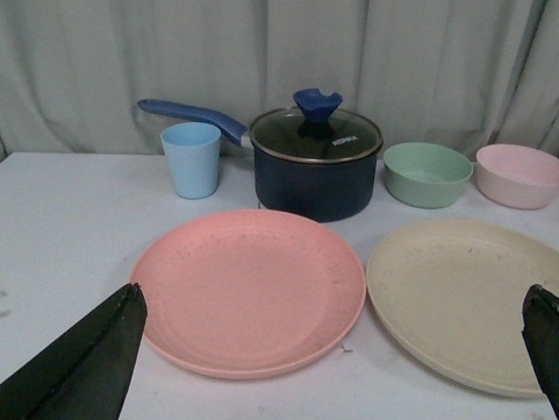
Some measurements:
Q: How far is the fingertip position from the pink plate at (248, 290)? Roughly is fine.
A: 37 cm
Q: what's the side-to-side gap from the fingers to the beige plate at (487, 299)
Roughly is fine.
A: right by 19 cm
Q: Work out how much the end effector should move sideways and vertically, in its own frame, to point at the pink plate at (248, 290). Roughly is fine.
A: left by 4 cm, down by 25 cm
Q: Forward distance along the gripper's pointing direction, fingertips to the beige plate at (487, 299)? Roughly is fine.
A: 26 cm
